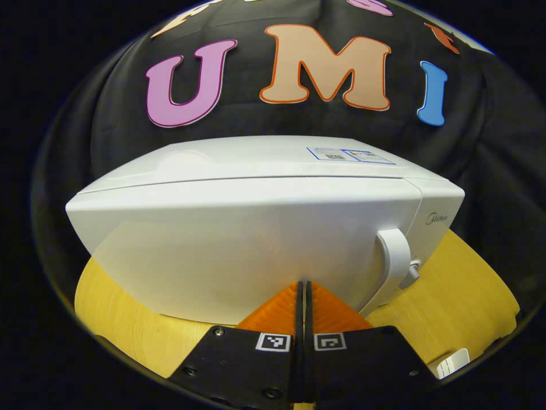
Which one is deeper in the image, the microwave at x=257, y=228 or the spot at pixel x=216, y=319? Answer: I think the spot at pixel x=216, y=319.
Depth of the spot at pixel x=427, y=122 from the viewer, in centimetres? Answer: Approximately 36.5 centimetres.
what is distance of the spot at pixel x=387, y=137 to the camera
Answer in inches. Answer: About 16.5 inches.
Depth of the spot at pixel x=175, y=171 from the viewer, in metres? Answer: Roughly 0.136 metres from the viewpoint.
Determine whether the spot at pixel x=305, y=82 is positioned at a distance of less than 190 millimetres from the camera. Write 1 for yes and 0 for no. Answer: 0
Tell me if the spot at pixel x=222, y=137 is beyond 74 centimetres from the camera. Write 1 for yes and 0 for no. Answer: 0
